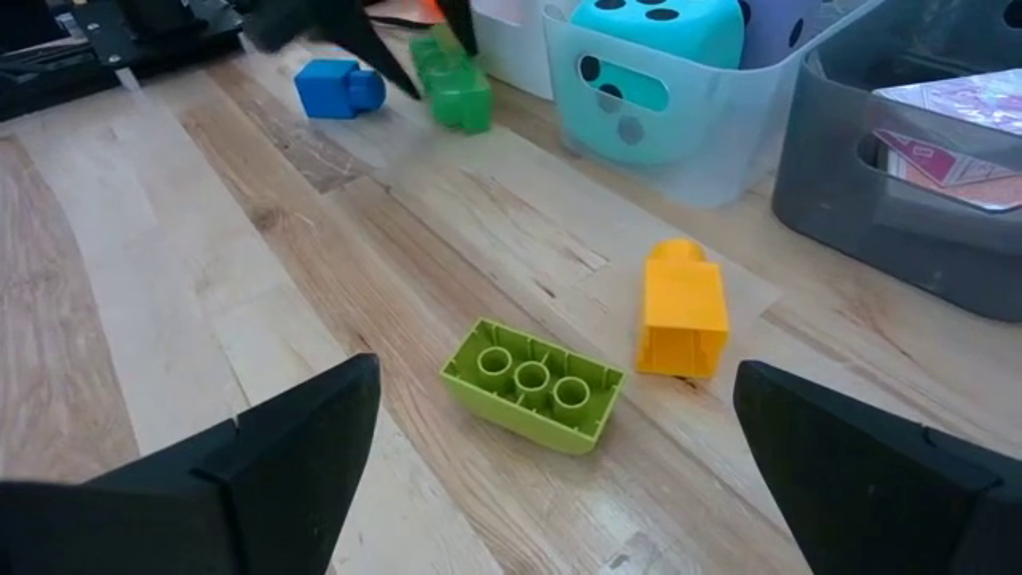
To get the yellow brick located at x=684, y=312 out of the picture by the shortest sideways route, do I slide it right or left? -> right
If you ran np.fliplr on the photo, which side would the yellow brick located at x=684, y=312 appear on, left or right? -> left
